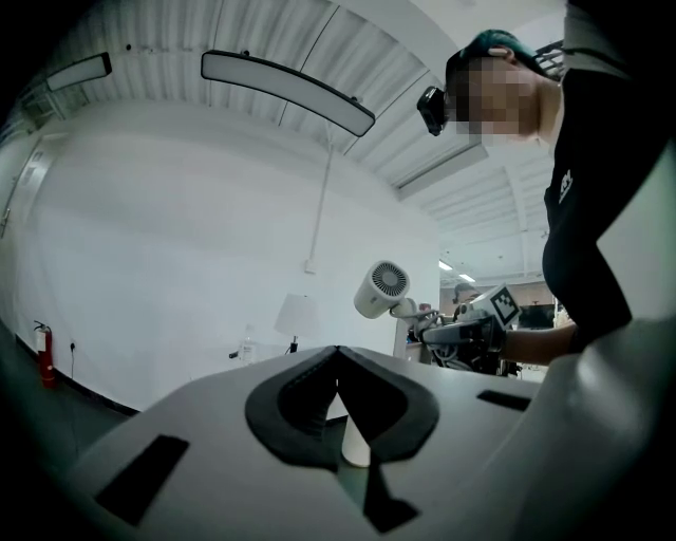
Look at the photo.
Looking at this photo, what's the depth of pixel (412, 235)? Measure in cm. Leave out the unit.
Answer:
192.9
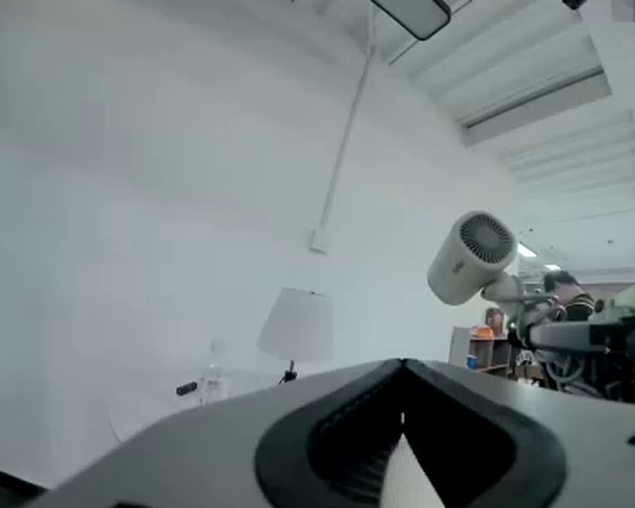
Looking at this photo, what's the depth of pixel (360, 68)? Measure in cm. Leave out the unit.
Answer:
135.4
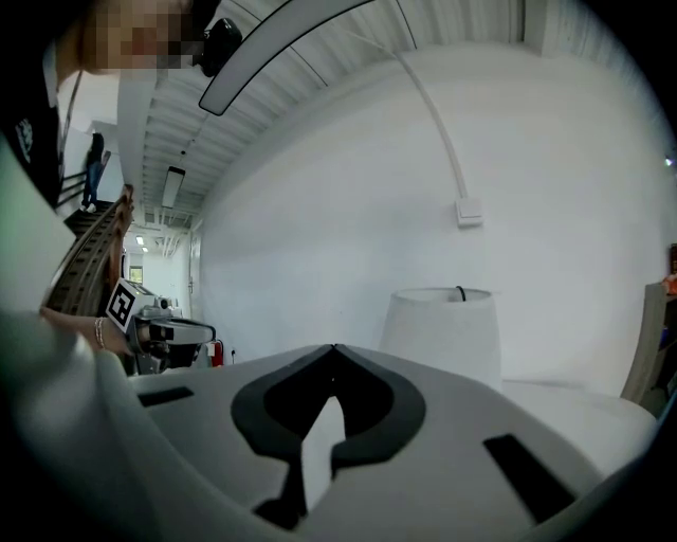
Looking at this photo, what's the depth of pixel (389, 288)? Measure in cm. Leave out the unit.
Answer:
62.2
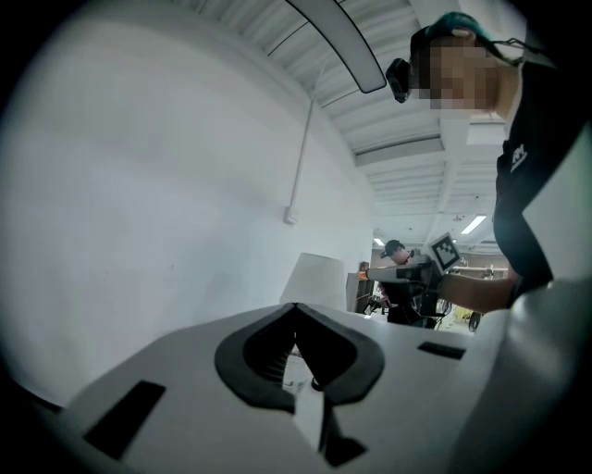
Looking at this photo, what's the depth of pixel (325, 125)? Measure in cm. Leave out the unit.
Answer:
120.1
